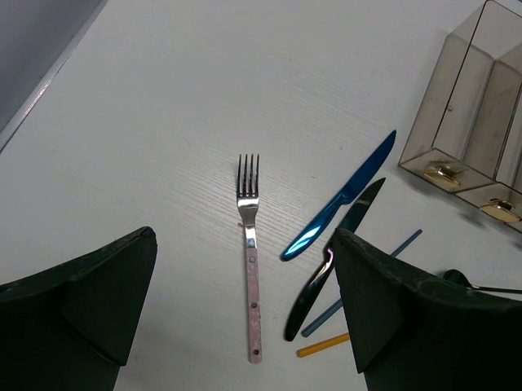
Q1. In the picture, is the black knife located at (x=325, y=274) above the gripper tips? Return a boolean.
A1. false

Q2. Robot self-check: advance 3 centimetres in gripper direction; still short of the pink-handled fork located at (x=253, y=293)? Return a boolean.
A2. true

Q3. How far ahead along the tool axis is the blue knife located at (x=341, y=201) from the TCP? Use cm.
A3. approx. 15.1 centimetres

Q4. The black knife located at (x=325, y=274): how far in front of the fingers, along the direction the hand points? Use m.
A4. approx. 0.077 metres

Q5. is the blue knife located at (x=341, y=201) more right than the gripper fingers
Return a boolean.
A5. true

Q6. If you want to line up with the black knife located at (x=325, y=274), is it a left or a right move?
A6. right

